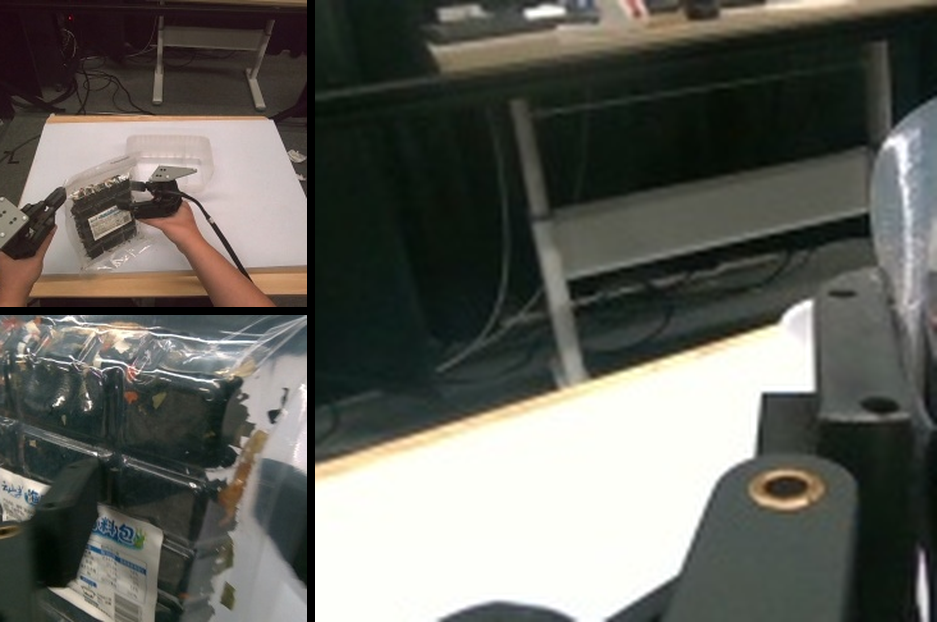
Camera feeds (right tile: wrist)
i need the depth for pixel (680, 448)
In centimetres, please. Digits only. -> 49
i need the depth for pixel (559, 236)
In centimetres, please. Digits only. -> 183
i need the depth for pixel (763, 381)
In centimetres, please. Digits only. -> 54
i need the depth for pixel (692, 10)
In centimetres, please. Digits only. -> 141
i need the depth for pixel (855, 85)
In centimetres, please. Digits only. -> 207
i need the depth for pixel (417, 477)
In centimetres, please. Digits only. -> 51
